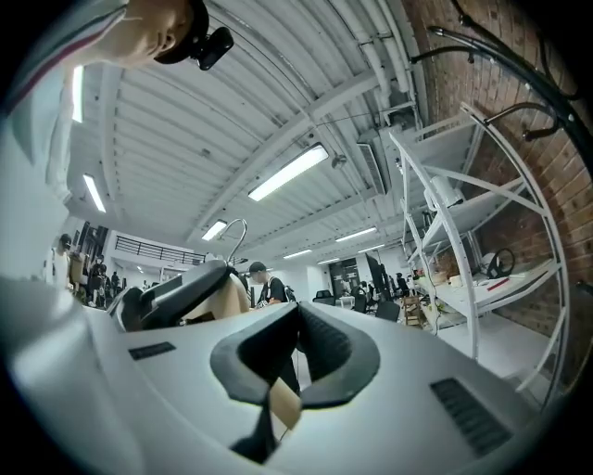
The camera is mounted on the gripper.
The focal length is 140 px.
the point at (x=176, y=200)/the point at (x=370, y=246) closer to camera = The point at (x=176, y=200).
the point at (x=300, y=197) distance from viewpoint = 2.75 meters.
larger camera distance the point at (x=330, y=261) or the point at (x=238, y=225) = The point at (x=330, y=261).
the point at (x=197, y=256) depth value = 4.07 meters.
direct distance the point at (x=370, y=246)–the point at (x=187, y=184) = 4.58 meters.
lens-to-point at (x=187, y=184) distance = 1.97 meters.
